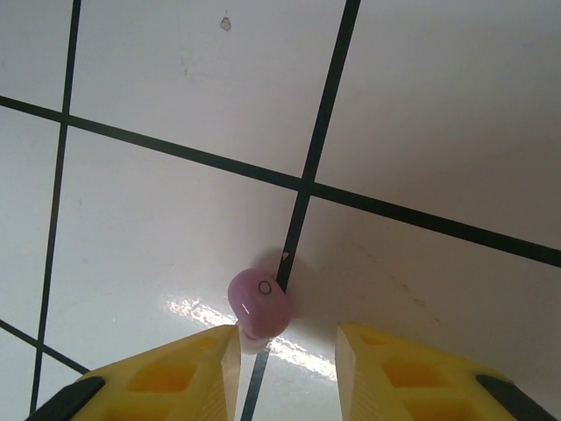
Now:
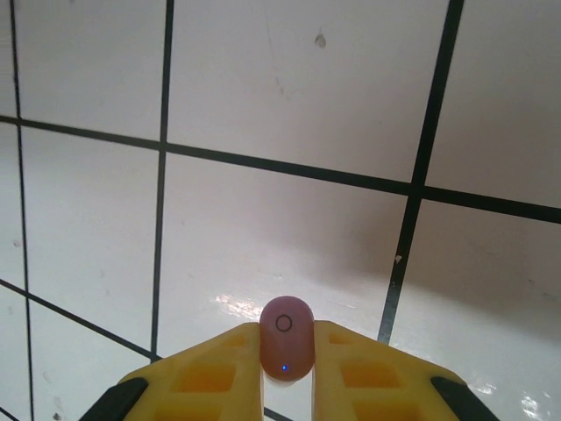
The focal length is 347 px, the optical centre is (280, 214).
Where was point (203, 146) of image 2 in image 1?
[105, 122]
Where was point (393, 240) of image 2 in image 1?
[281, 236]
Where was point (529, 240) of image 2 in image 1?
[405, 245]
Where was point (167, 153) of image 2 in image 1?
[69, 127]
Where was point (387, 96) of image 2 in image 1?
[284, 87]
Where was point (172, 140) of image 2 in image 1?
[74, 113]
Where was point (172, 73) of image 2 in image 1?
[78, 40]
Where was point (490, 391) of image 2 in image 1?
hidden
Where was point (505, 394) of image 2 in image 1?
hidden
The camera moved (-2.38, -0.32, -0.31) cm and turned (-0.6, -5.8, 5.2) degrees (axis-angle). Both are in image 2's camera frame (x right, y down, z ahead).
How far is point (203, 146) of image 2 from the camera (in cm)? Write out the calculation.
Match in image 1: (105, 122)
Lens distortion: small
With the camera's turn undone = (105, 122) rotated by (0.6, 5.8, -5.2) degrees = (139, 136)
Disparity in x = 139 − 203 = -64 px
Pixels from centre = 139 − 280 = -141 px
Depth = (focal length × move right − pixels from centre × move ahead) / disparity = (347 × (-2.38) − (-141) × (-0.31)) / (-64) = (-825.86 − 43.71) / (-64) = -869.57 / (-64) = 13.6 cm
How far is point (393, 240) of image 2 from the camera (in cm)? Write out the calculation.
Match in image 1: (281, 236)
Lens distortion: small
With the camera's turn undone = (281, 236) rotated by (0.6, 5.8, -5.2) degrees = (318, 231)
Disparity in x = 318 − 393 = -75 px
Pixels from centre = 318 − 280 = 38 px
Depth = (focal length × move right − pixels from centre × move ahead) / disparity = (347 × (-2.38) − 38 × (-0.31)) / (-75) = (-825.86 − (-11.78)) / (-75) = -814.08 / (-75) = 10.9 cm
